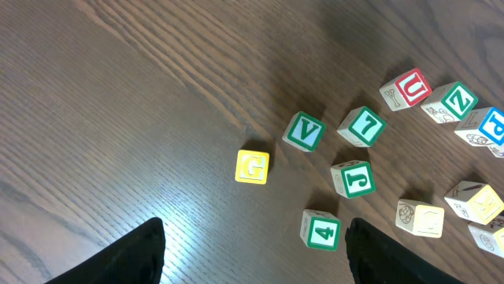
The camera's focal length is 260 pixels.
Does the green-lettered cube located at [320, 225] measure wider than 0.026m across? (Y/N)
Y
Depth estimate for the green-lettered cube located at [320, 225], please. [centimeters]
24.7cm
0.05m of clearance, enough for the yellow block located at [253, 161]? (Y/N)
Y
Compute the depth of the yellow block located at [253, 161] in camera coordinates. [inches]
9.6in
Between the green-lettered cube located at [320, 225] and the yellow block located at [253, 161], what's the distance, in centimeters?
9.0cm
